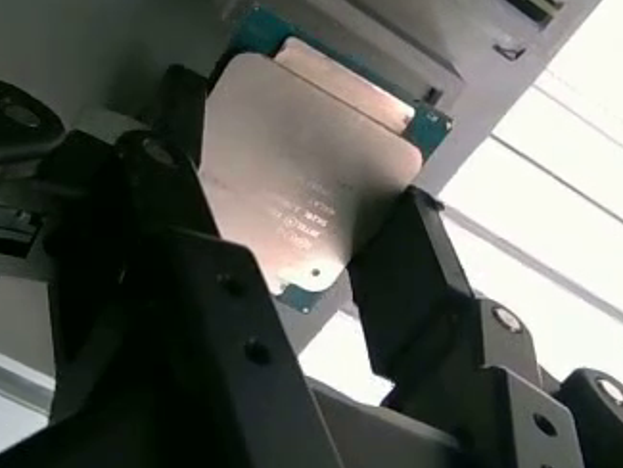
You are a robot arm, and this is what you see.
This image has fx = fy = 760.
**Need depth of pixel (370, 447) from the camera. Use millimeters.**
around 85 mm

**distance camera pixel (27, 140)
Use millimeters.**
around 97 mm

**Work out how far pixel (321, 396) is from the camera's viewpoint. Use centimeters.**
around 8.7 cm

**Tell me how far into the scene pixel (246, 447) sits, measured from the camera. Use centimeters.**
around 6.6 cm

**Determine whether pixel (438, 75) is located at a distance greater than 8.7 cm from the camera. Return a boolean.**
true

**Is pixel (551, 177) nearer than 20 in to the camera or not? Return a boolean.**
true

